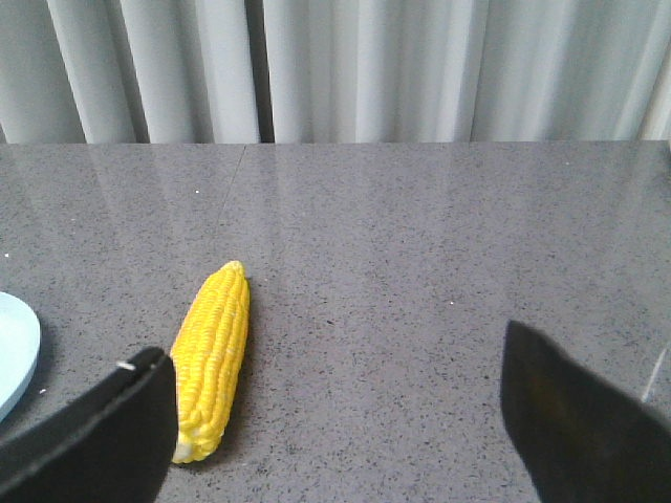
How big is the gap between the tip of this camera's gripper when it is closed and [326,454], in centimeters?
23.3

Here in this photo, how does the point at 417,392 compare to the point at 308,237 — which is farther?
the point at 308,237

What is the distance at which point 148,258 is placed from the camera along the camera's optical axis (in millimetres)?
501

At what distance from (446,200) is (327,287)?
0.20m

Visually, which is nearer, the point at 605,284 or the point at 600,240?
the point at 605,284

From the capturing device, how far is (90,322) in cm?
42.8

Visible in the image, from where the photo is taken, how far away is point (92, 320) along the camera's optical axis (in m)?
0.43

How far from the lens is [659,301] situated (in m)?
0.44

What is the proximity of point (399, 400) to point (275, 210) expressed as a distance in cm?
28.2

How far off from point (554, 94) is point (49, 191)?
0.64m

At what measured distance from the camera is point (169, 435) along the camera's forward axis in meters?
0.11

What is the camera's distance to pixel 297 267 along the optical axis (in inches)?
19.15

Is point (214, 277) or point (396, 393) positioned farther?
point (214, 277)

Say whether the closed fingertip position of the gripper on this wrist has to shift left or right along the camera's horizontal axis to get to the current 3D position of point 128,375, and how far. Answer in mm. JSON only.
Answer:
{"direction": "left", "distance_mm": 41}

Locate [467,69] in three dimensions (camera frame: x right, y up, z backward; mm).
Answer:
(173, 217, -665)

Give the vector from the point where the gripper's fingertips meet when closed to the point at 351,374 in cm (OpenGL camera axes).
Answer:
(1.1, -6.7, -26.2)

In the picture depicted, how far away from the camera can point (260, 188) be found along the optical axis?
615 millimetres

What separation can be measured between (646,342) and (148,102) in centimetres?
63.3

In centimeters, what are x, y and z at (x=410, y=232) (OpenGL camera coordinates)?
(8.1, 0.8, -53.4)

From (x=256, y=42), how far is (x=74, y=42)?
0.737 feet

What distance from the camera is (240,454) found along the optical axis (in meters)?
0.33

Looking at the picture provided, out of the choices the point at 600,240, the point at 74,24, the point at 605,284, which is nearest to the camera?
the point at 605,284

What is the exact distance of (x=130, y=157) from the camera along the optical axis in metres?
0.69

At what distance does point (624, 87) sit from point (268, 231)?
0.51 meters

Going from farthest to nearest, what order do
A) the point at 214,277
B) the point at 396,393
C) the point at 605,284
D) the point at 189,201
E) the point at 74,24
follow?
the point at 74,24 > the point at 189,201 > the point at 605,284 > the point at 214,277 > the point at 396,393

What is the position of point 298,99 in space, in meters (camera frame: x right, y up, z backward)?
(-0.046, 0.191, -0.702)

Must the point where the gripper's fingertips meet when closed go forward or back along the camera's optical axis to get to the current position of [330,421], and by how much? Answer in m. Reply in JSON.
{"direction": "forward", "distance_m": 0.229}
